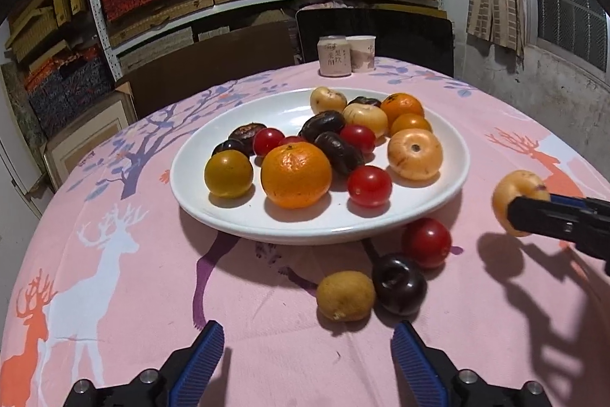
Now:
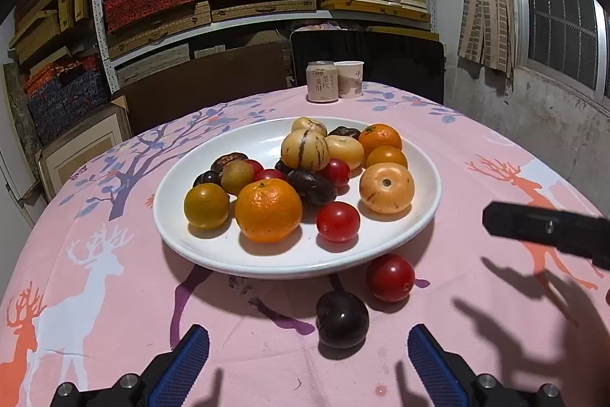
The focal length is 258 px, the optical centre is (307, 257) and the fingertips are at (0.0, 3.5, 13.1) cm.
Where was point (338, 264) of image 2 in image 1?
[373, 227]
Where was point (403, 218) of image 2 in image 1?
[434, 184]
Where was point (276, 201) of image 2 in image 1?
[306, 162]
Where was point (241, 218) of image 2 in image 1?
[268, 182]
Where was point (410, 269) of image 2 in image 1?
[447, 233]
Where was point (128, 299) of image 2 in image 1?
[145, 277]
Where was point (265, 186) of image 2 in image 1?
[293, 148]
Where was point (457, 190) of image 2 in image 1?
[480, 160]
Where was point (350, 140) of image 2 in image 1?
[373, 108]
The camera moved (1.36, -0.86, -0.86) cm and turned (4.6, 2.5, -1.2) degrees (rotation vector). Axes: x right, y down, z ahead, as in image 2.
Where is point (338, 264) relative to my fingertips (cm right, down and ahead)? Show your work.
Match in image 1: (373, 227)
Lens distortion: too large to triangulate
Depth ~ 13.3 cm
Right of the camera = (x - centre x) * depth / focal length = (338 - 307) * 13.3 / 258 = 1.6 cm
Down from the camera = (y - centre y) * depth / focal length = (264 - 257) * 13.3 / 258 = 0.4 cm
Offset = (right, down, depth) - fingertips = (1.6, 0.4, 13.3) - (0.0, 3.5, 13.1) = (1.6, -3.1, 0.2) cm
Between the fingers? no
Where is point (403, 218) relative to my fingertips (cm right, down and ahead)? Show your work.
Match in image 1: (434, 184)
Lens distortion: too large to triangulate
Depth ~ 19.2 cm
Right of the camera ~ 7.6 cm
Down from the camera ~ -3.1 cm
Offset = (right, down, depth) - fingertips = (7.6, -3.1, 19.2) - (0.0, 3.5, 13.1) = (7.6, -6.6, 6.1) cm
Between the fingers? no
